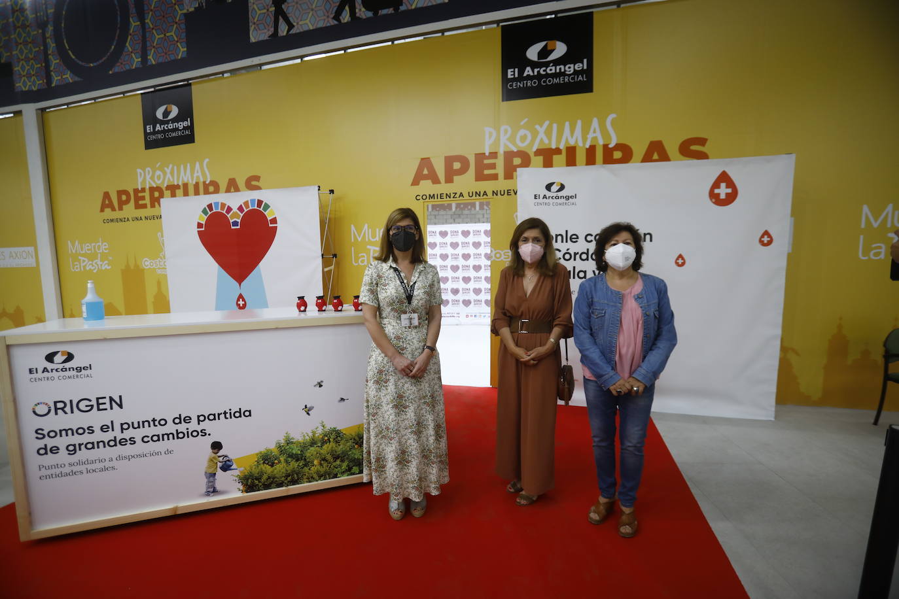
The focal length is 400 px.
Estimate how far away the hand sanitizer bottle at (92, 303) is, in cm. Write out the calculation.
Endpoints: (90, 280), (94, 321)
Actual size ≈ 21.7 cm
Apparent size = √((94 - 90)² + (321 - 280)²) = 41 px
Distance = focal length × actual size / apparent size = 400 × 21.7 / 41 = 211.7 cm
